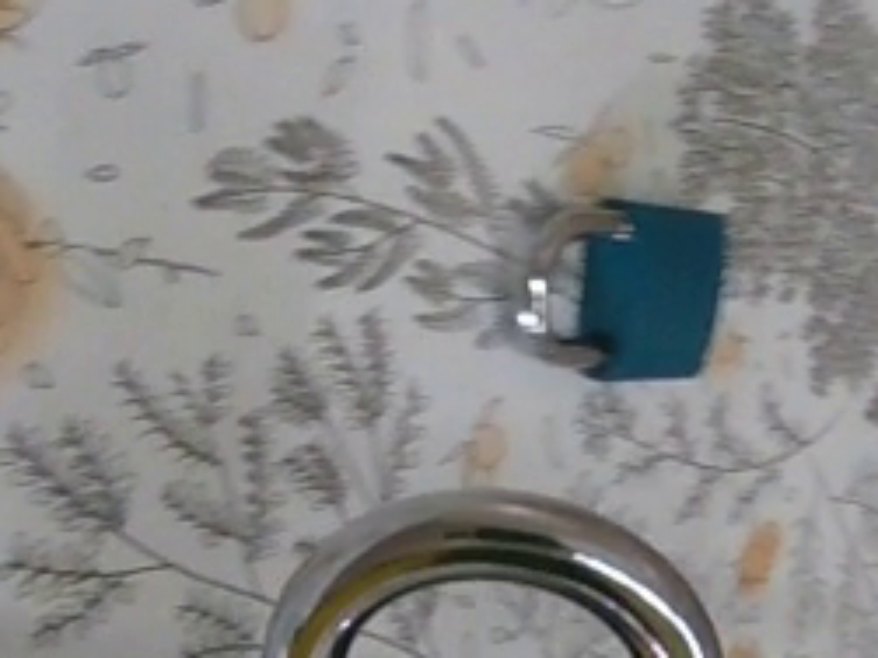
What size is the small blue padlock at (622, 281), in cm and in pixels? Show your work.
Actual size ~ 3.6 cm
Endpoints: (611, 381), (632, 203)
Size in pixels = sqrt((632 - 611)**2 + (381 - 203)**2) = 179 px
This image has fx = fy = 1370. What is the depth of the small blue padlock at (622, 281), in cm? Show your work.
Distance = focal length * actual size / size in pixels = 1370 * 3.6 / 179 = 27.6 cm
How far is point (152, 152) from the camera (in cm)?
19.8
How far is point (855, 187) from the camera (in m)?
0.373
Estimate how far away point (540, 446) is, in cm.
28.5
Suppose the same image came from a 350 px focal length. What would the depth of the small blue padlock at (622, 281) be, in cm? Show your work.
Distance = focal length * actual size / size in pixels = 350 * 3.6 / 179 = 7.0 cm
